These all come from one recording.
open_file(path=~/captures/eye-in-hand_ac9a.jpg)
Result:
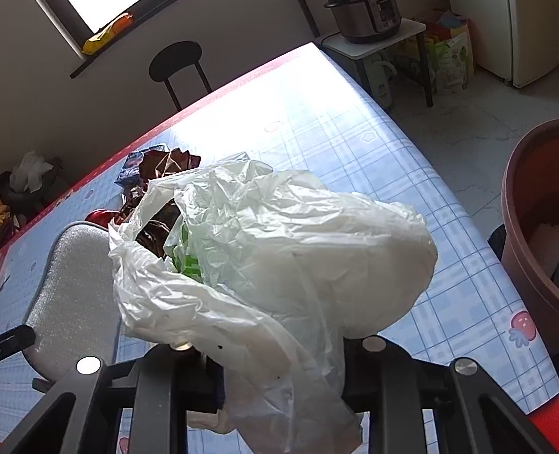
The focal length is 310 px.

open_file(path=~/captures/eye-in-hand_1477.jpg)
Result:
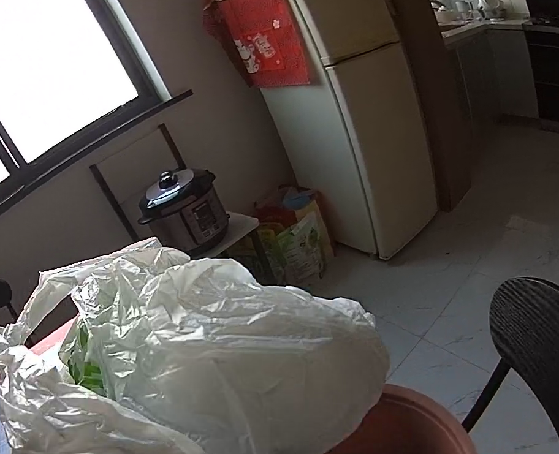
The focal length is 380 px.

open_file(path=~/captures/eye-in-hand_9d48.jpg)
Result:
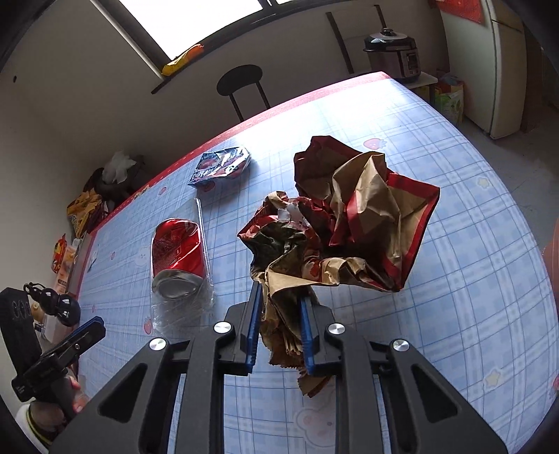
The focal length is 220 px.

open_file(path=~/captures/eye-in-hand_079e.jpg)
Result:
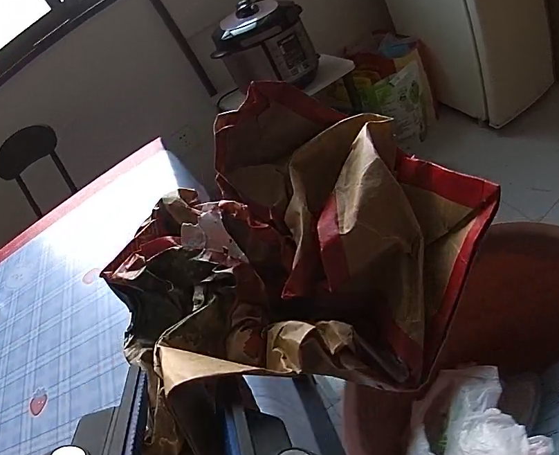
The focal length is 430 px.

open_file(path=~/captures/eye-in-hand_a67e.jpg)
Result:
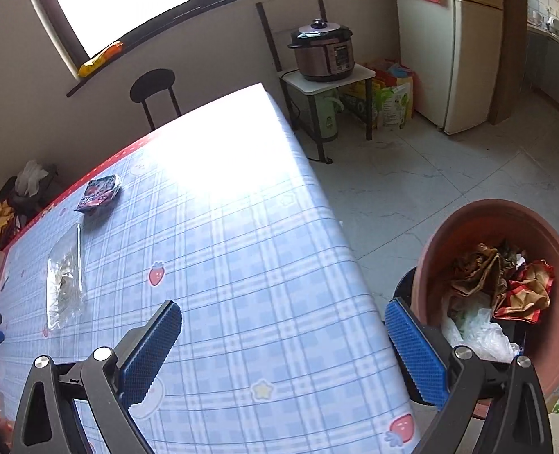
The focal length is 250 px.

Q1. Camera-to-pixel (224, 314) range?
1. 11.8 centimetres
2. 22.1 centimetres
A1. 2

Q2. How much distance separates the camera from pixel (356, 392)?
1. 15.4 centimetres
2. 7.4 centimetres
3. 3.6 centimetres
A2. 1

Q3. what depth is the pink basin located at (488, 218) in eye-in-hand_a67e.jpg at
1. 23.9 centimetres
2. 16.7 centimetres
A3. 1

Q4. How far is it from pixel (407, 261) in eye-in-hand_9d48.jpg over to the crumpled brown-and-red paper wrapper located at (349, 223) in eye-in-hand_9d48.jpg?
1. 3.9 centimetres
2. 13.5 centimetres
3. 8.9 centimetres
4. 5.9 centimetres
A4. 1

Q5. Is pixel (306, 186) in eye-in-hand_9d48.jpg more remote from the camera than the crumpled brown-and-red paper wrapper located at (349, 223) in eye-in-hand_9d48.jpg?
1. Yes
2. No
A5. 1

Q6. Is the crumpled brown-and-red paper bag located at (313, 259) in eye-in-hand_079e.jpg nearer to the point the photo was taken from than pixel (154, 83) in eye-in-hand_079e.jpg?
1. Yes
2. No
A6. 1

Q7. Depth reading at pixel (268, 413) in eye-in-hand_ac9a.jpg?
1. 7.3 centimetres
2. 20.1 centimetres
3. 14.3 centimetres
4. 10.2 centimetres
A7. 1

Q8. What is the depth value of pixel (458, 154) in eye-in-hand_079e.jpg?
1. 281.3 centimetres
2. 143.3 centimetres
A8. 2

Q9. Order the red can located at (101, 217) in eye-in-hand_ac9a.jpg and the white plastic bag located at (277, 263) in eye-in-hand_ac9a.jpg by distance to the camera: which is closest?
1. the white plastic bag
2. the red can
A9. 1

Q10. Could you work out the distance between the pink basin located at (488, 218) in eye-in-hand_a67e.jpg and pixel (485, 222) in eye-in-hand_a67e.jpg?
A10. 0.7 centimetres

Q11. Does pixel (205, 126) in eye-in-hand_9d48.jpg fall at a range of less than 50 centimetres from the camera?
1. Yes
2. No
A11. 2

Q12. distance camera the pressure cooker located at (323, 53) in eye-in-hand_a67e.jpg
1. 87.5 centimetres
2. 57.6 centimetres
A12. 1

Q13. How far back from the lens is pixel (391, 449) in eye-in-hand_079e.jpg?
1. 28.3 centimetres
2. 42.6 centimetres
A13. 1

